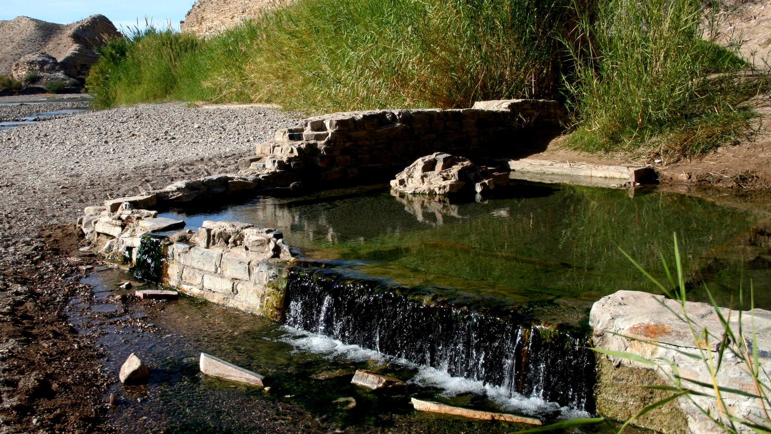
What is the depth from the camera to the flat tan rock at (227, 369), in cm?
319.1
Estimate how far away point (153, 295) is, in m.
4.465
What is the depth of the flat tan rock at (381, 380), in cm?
311.5
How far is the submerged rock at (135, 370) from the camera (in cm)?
313.7
